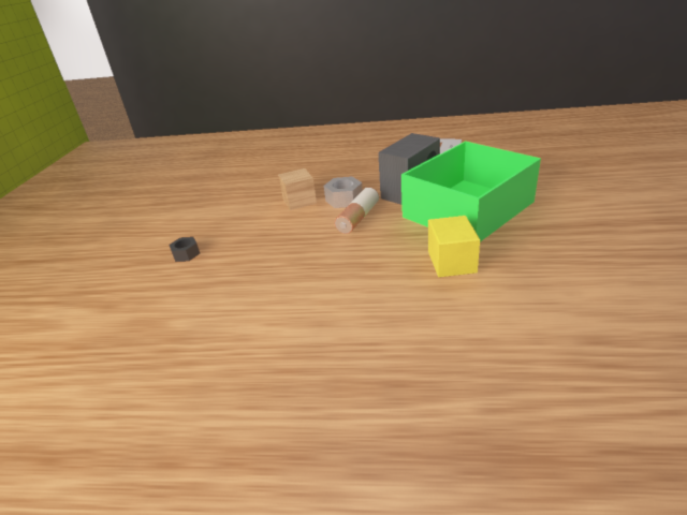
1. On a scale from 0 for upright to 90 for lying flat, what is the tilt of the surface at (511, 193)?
approx. 0°
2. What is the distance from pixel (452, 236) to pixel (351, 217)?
approx. 119 mm
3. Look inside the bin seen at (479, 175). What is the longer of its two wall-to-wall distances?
approx. 106 mm
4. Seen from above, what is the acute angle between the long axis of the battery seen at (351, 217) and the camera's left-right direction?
approx. 63°
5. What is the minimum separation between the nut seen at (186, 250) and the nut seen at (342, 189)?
approx. 156 mm
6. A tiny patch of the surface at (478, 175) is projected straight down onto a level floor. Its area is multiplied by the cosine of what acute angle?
approx. 90°
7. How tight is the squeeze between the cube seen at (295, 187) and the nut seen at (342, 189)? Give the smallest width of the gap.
approx. 11 mm
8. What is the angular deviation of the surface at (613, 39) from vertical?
approx. 0°
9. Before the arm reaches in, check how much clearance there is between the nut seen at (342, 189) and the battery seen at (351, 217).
approx. 5 mm
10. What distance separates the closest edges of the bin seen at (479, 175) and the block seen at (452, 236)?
approx. 10 mm
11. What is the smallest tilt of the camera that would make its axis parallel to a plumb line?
approx. 56°
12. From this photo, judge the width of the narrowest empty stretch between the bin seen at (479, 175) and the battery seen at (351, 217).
approx. 35 mm
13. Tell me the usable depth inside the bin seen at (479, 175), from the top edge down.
approx. 48 mm
